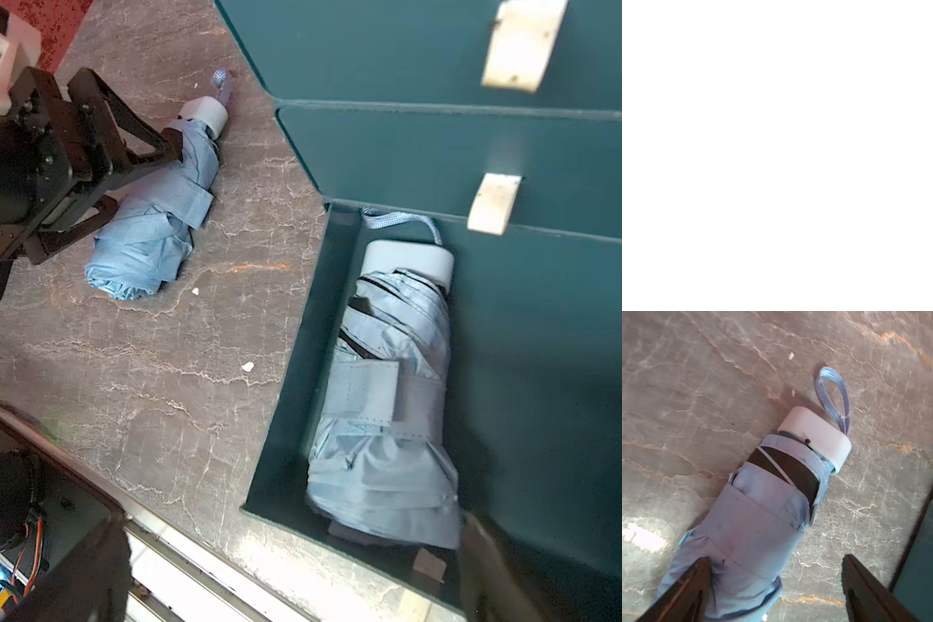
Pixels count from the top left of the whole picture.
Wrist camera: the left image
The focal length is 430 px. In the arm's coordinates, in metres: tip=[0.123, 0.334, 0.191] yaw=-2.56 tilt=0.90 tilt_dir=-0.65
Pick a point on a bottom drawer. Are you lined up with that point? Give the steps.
Bottom drawer: pixel (610, 385)
Spot straight below the gripper: (394, 507)
Gap right in the picture ≈ 0.110 m
Gap up in the picture ≈ 0.057 m
Picture right, in the arm's axes = (cos(yaw), sin(yaw)) = (cos(-2.56), sin(-2.56)) = (-0.836, -0.549)
Picture up, in the arm's axes = (-sin(yaw), cos(yaw)) = (0.549, -0.836)
Move = gap right × picture right + gap up × picture up = 0.110 × (-0.836, -0.549) + 0.057 × (0.549, -0.836) = (-0.061, -0.108) m
Goal = tip + move = (0.123, 0.334) + (-0.061, -0.108) = (0.062, 0.226) m
Length of the move = √((-0.061)² + (-0.108)²) = 0.124 m
Lined up (within 0.02 m)? 0.124 ≥ 0.02, so no
